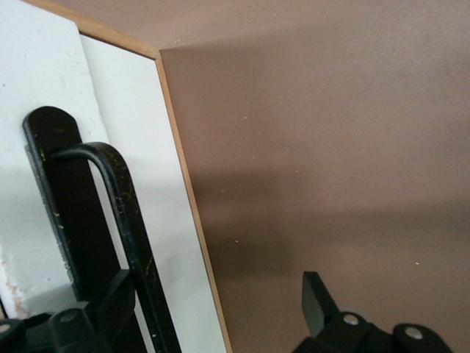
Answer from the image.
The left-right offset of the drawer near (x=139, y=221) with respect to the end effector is 3.6 cm left.
